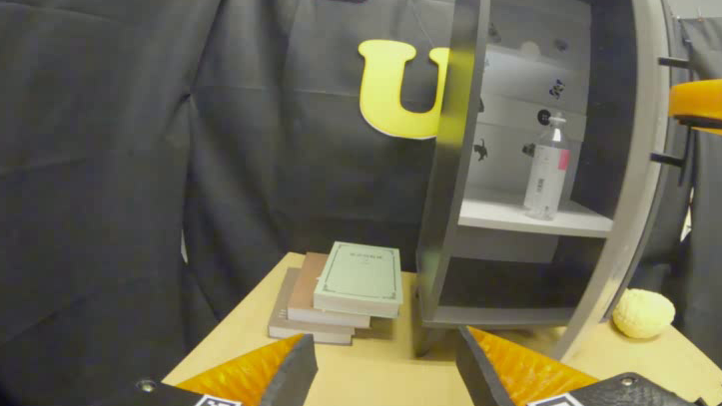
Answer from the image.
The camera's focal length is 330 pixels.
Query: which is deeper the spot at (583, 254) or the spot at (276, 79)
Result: The spot at (276, 79)
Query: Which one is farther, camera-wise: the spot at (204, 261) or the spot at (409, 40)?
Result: The spot at (204, 261)
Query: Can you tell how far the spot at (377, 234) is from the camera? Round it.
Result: Approx. 38 in
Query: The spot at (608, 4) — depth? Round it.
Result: Approx. 18 in
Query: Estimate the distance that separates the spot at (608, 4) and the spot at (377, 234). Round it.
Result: Approx. 40 in
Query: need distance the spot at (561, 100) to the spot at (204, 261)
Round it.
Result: Approx. 49 in
